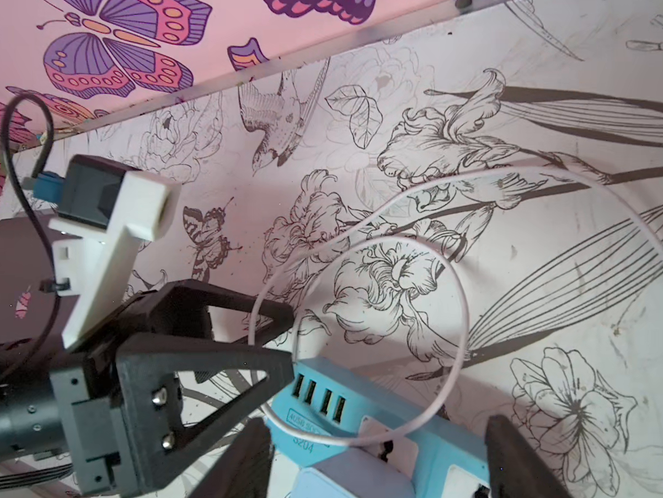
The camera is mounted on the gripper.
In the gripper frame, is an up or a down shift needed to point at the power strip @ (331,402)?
down
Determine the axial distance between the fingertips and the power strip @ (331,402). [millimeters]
85 mm
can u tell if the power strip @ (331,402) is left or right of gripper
left
